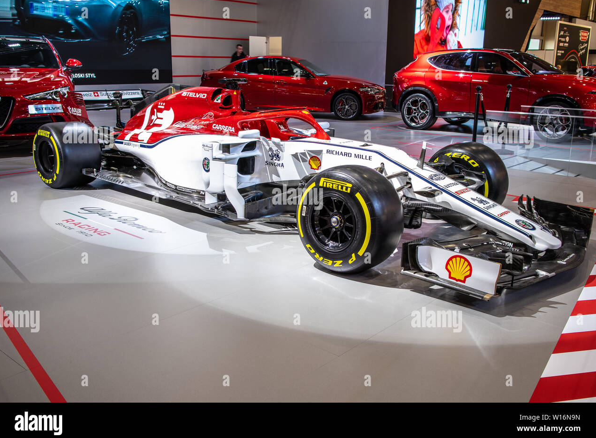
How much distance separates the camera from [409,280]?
400 centimetres

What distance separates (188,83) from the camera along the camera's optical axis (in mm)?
18139

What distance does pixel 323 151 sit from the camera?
4.86 meters

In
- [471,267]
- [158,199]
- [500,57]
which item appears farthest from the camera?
[500,57]

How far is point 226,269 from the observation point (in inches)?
164

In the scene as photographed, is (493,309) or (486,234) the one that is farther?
(486,234)

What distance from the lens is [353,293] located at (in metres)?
3.75

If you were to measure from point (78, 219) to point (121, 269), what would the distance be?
61.1 inches

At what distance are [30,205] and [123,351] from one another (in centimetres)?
359

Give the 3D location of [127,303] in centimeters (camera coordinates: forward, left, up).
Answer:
(358, 116, -58)

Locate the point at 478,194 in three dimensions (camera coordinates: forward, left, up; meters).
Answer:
(4.34, -1.49, 0.20)

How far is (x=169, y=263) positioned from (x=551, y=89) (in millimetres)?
8552

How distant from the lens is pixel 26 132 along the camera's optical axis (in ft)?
27.0

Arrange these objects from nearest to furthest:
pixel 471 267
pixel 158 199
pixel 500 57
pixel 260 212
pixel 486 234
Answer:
pixel 471 267 → pixel 486 234 → pixel 260 212 → pixel 158 199 → pixel 500 57

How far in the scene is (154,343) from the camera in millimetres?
3067

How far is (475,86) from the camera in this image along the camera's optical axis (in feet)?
35.1

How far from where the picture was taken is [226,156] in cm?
491

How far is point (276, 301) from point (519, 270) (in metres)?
1.67

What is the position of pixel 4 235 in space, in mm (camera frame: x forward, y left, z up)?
(4892, 2730, -149)

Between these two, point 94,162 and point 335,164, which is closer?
point 335,164

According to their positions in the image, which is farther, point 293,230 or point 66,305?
point 293,230

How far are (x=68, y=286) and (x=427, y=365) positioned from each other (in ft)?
8.54

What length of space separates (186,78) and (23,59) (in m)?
9.60
